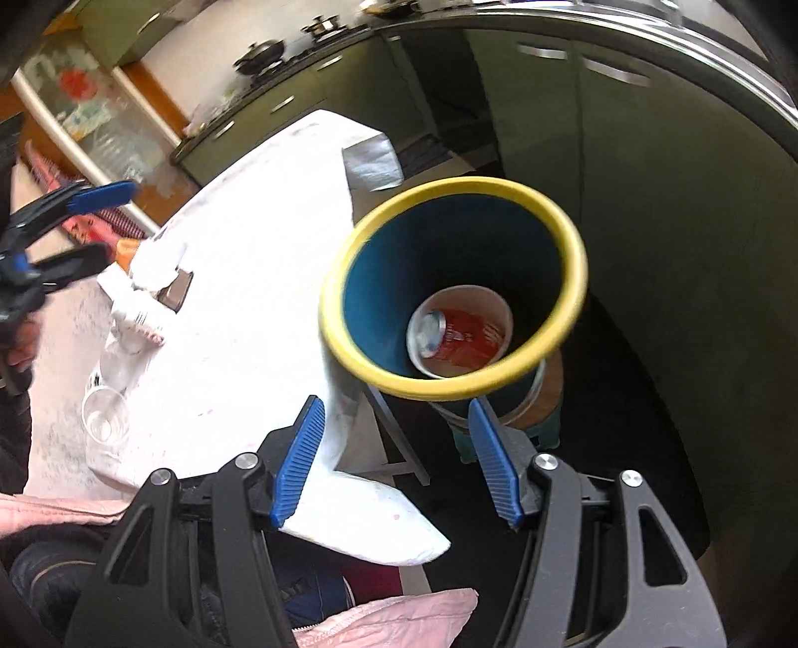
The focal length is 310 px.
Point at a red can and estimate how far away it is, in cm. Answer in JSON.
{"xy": [461, 338], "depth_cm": 37.3}
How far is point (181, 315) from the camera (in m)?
0.313
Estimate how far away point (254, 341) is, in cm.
23.2
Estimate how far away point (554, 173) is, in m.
0.627
